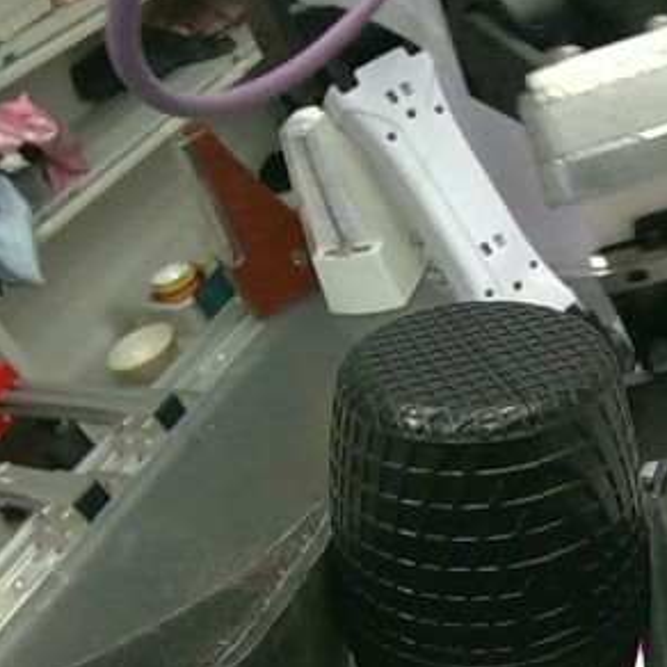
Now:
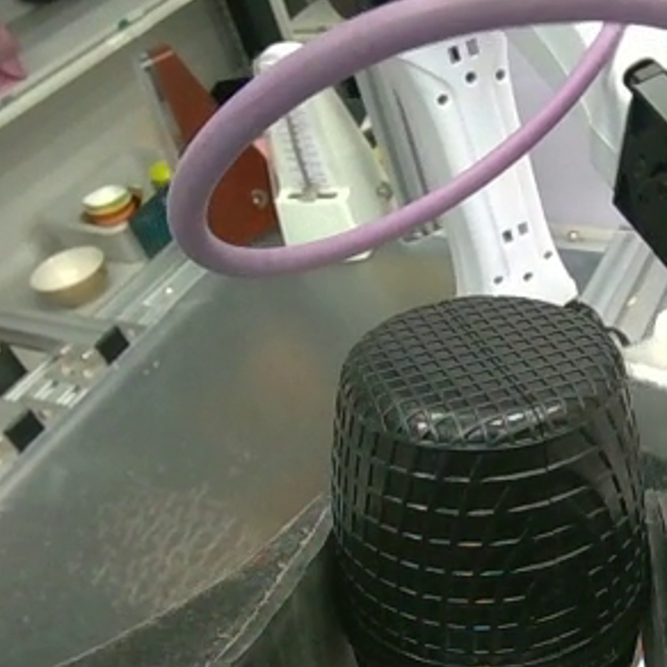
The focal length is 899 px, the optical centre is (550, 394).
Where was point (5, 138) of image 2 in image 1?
[74, 229]
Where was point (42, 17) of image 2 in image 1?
[101, 113]
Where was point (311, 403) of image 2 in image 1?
hidden
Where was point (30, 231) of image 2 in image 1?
[105, 315]
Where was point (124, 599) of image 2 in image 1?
hidden
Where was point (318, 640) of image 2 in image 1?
on the gripper
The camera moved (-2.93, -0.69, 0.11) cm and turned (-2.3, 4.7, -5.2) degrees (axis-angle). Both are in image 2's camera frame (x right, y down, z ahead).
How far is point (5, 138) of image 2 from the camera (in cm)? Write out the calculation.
In image 1: (74, 229)
Lens distortion: too large to triangulate
Estimated depth ≈ 204.0 cm
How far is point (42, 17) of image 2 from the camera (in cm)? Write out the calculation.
In image 1: (101, 113)
Lens distortion: too large to triangulate
Estimated depth ≈ 215.7 cm
